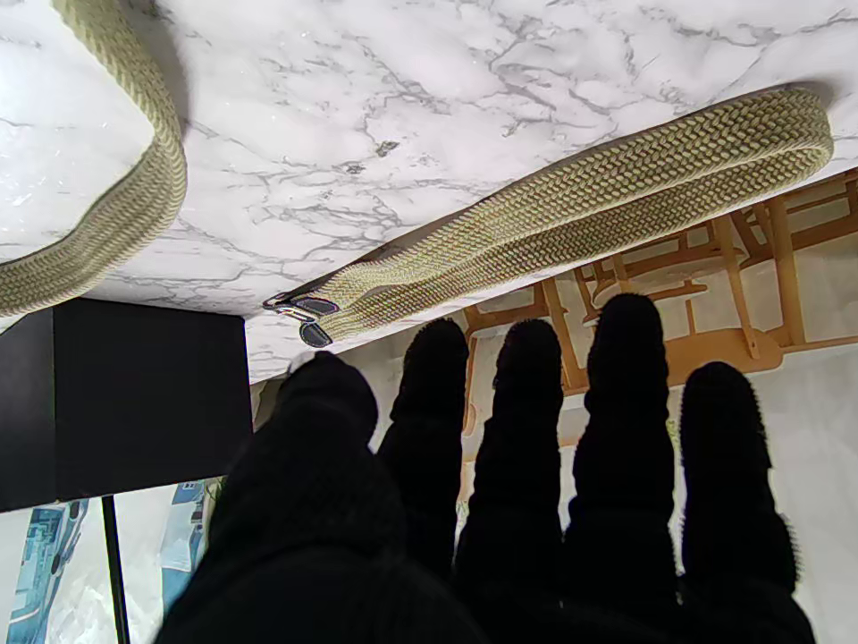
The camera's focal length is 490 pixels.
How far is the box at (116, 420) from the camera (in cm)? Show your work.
True size: about 14.4 cm
Edges: (106, 302), (123, 492)
Size in pixels = sqrt((123 - 106)^2 + (492 - 302)^2) = 191 px
Depth = focal length * true size / size in pixels = 490 * 14.4 / 191 = 36.9 cm
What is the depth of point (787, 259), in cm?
56.5
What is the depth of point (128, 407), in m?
0.37
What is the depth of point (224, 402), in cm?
43.8
